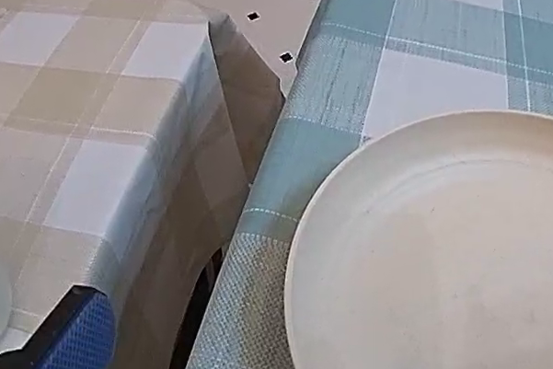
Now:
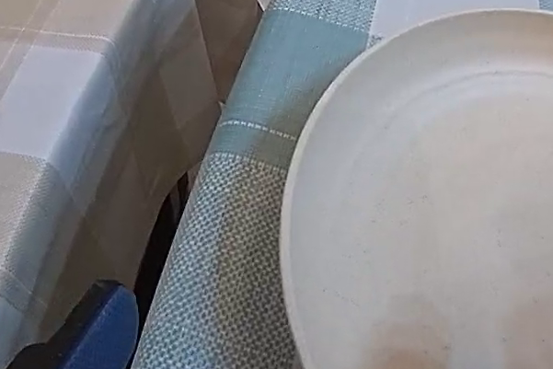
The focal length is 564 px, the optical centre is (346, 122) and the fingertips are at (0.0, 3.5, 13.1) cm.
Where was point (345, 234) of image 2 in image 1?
[334, 290]
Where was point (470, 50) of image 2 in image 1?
[441, 145]
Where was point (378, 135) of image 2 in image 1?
[363, 218]
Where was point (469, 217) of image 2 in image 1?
[437, 279]
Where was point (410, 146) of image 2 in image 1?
[389, 225]
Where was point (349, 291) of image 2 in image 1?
[337, 332]
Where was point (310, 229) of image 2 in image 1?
[307, 285]
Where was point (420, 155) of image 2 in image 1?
[397, 232]
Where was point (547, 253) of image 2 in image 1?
[501, 305]
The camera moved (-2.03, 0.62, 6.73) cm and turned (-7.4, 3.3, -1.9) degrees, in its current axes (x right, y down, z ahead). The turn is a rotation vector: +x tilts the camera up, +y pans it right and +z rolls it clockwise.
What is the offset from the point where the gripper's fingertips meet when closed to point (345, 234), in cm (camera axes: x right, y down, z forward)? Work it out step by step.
Match in image 1: (334, 290)
Lens distortion: small
Without the rotation = (334, 290) rotated by (7.4, -3.3, 1.9) degrees = (298, 213)
Disparity in x = 298 − 345 = -47 px
Pixels from centre = 298 − 346 = -48 px
Depth = (focal length × move right − pixels from centre × move ahead) ÷ disparity = (564 × (-2.03) − (-48) × 6.73) ÷ (-47) = (-1144.92 − (-323.04)) ÷ (-47) = -821.88 ÷ (-47) = 17.5 cm
Right of the camera = (x − centre x) × depth ÷ focal length = (345 − 346) × 17.5 ÷ 564 = 0.0 cm
Down from the camera = (y − centre y) × depth ÷ focal length = (234 − 122) × 17.5 ÷ 564 = 3.5 cm
From the fingertips = (right, down, depth) − fingertips = (0.0, 3.5, 17.5) − (0.0, 3.5, 13.1) = (0.0, 0.0, 4.4) cm
Between the fingers? no
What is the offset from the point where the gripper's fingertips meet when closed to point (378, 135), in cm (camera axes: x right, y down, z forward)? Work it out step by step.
Match in image 1: (363, 218)
Lens distortion: small
Without the rotation = (363, 218) rotated by (7.4, -3.3, 1.9) degrees = (329, 144)
Disparity in x = 329 − 378 = -49 px
Pixels from centre = 329 − 346 = -17 px
Depth = (focal length × move right − pixels from centre × move ahead) ÷ disparity = (564 × (-2.03) − (-17) × 6.73) ÷ (-49) = (-1144.92 − (-114.41)) ÷ (-49) = -1030.51 ÷ (-49) = 21.0 cm
Right of the camera = (x − centre x) × depth ÷ focal length = (378 − 346) × 21.0 ÷ 564 = 1.2 cm
Down from the camera = (y − centre y) × depth ÷ focal length = (135 − 122) × 21.0 ÷ 564 = 0.5 cm
From the fingertips = (right, down, depth) − fingertips = (1.2, 0.5, 21.0) − (0.0, 3.5, 13.1) = (1.2, -3.0, 7.9) cm
Between the fingers? no
